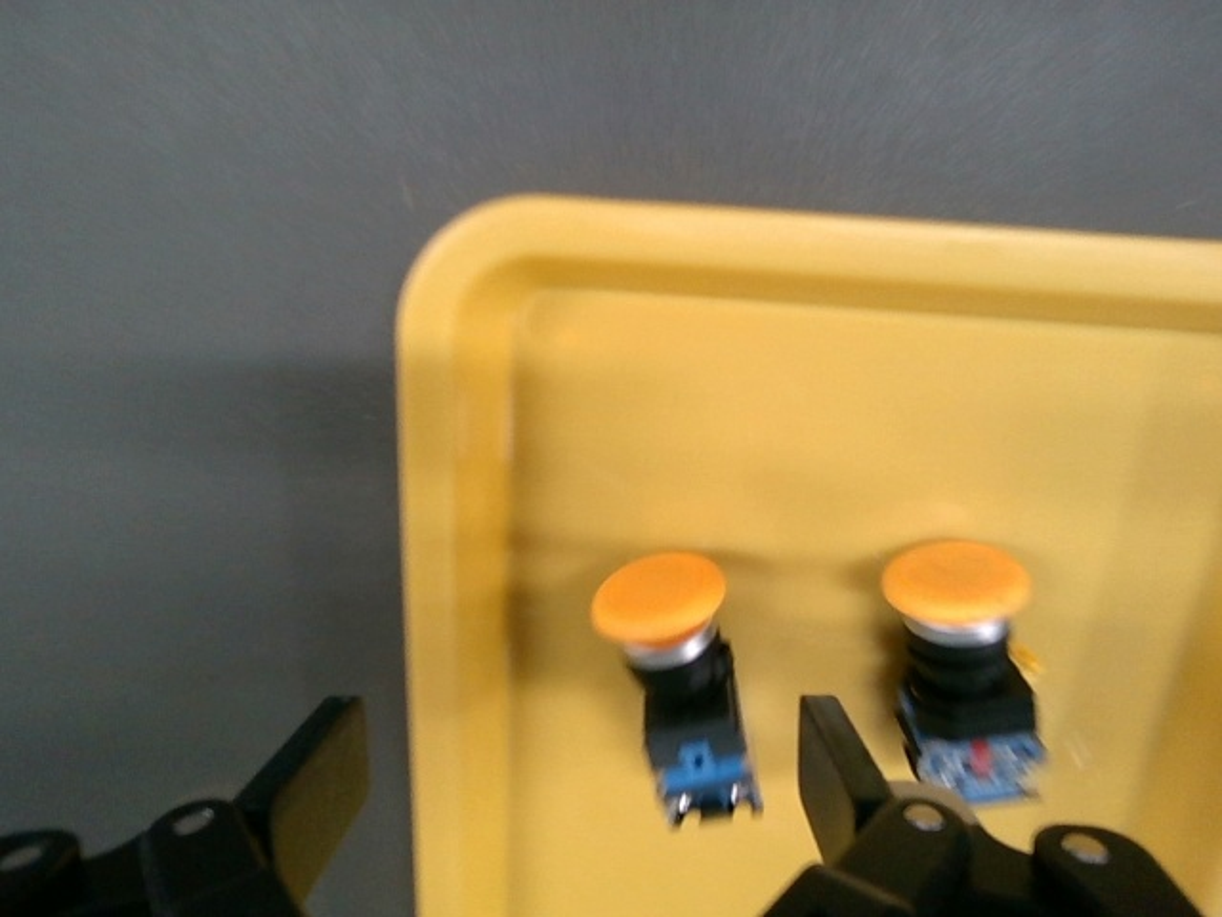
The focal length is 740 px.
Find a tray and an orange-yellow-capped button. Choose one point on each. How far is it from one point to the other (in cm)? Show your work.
Tray: pixel (791, 396), depth ≈ 22.0 cm
Orange-yellow-capped button: pixel (659, 597), depth ≈ 21.1 cm
Gap across the image ≈ 7.0 cm
Depth gap = 22.0 − 21.1 = 0.9 cm
Distance = √(gap across the image² + depth gap²) = √(7.0² + 0.9²) = 7.1 cm
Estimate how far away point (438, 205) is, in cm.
21.4
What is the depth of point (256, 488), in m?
0.244
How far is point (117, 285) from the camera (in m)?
0.228
